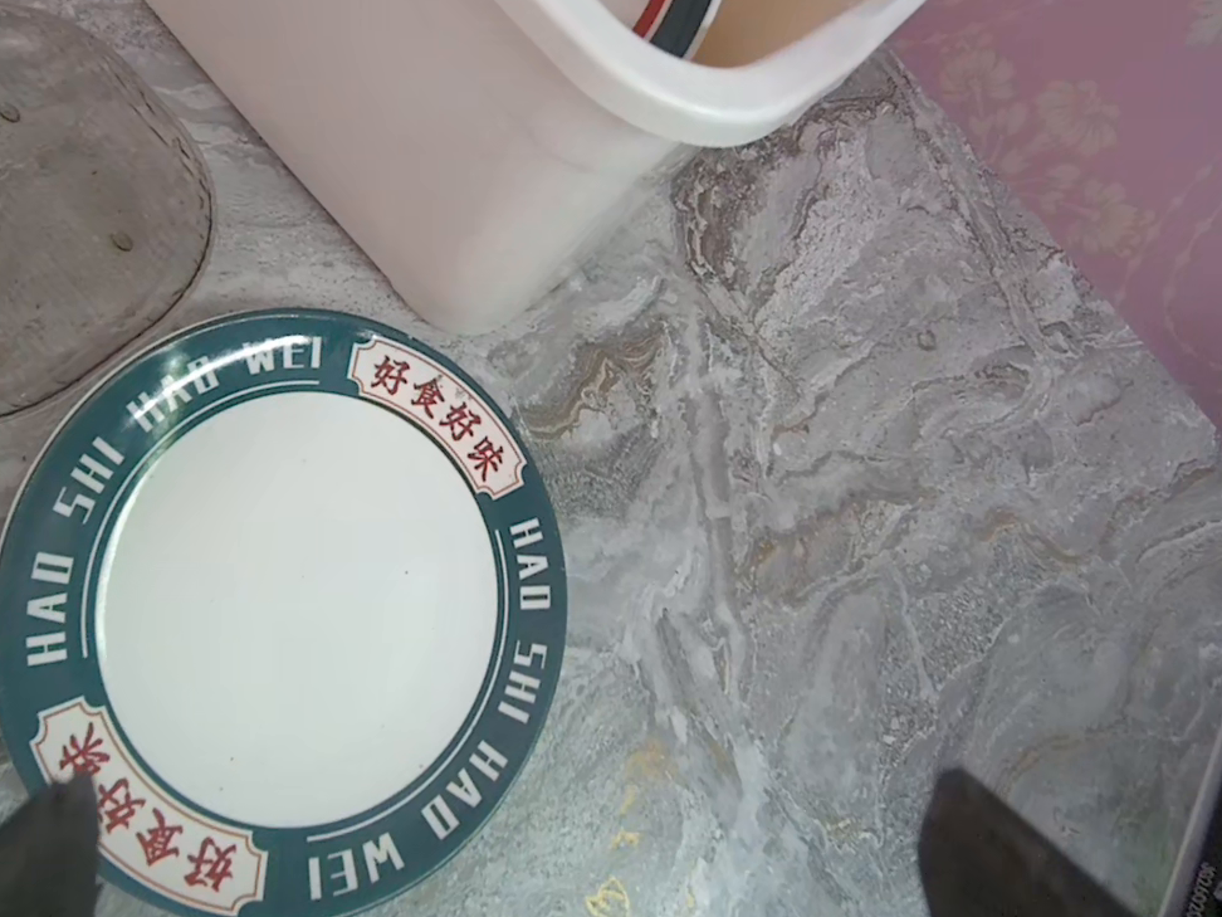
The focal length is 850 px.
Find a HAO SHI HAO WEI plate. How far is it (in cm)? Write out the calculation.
Pixel: (280, 594)
Opposite edges: (93, 391), (465, 837)
Size in pixels = √((465 - 93)² + (837 - 391)²) = 581 px
Physical size ≈ 17.9 cm
Depth = focal length · physical size / size in pixels = 850 · 17.9 / 581 = 26.2 cm
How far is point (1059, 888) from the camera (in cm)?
7.4
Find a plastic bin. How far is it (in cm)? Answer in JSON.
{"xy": [423, 59], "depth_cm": 23.8}
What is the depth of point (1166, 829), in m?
0.382
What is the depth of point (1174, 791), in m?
0.393
